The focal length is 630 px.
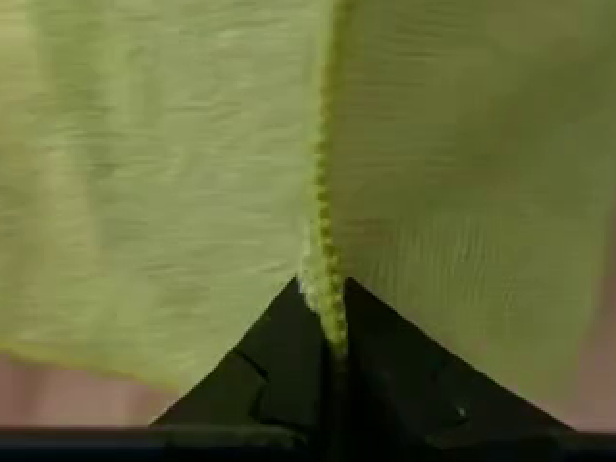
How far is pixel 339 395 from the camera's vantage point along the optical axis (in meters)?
0.084

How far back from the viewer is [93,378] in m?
0.191

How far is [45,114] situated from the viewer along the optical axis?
0.183 meters

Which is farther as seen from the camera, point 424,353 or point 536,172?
point 536,172

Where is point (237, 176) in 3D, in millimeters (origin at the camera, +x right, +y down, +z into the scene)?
(-20, -15, 171)

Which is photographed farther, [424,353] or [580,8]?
[580,8]

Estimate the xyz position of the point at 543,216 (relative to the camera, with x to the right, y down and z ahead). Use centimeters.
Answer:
(5.9, -0.4, 15.8)

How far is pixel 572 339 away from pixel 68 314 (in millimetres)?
143

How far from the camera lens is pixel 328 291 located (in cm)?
9.1

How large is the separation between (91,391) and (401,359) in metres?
0.145

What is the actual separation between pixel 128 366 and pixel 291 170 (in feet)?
0.256

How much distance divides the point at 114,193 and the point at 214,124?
37 millimetres

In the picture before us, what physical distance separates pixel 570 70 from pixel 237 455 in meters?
0.148

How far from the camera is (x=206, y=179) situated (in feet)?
0.569

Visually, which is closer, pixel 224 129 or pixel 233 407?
pixel 233 407

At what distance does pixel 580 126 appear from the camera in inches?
6.18

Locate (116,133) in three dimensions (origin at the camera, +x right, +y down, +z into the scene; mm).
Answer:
(-56, -28, 178)

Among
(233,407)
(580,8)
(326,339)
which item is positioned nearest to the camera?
(233,407)

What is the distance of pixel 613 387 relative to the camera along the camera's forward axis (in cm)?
16.8

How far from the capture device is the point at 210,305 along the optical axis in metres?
0.176

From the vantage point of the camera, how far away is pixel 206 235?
0.174m

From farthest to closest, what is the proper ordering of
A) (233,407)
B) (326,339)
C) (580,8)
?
(580,8)
(326,339)
(233,407)

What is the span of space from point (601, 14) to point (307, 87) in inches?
2.94
